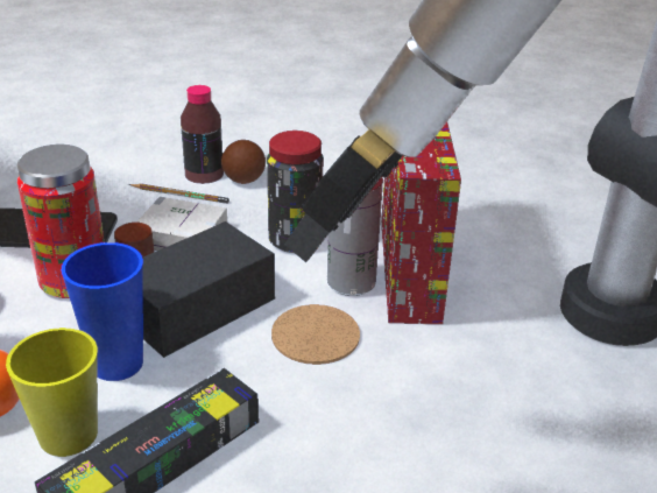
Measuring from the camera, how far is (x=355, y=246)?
841 millimetres

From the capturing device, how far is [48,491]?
61.5cm

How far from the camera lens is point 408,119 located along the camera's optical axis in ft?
1.600

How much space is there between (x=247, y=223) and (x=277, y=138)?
0.138 metres

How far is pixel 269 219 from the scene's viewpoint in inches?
36.82

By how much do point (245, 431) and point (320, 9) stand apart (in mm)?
1144

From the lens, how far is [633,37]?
5.156 ft

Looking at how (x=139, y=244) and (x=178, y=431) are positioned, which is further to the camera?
(x=139, y=244)

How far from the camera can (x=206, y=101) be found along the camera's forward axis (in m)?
1.024

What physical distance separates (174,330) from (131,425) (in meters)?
0.132

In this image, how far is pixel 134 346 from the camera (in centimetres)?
75.3

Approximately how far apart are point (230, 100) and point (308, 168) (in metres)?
0.450

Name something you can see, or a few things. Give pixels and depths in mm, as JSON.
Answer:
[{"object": "can", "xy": [357, 247], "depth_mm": 842}, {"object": "cup", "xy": [108, 304], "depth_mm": 706}, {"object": "ball", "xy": [244, 161], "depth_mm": 1036}]

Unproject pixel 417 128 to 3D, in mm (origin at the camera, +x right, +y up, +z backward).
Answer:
(52, 69, -488)

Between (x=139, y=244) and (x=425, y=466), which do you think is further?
(x=139, y=244)

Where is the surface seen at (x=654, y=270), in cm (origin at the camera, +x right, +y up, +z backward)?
(31.4, -2.4, -80.6)

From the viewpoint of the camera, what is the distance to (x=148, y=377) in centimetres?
77.1
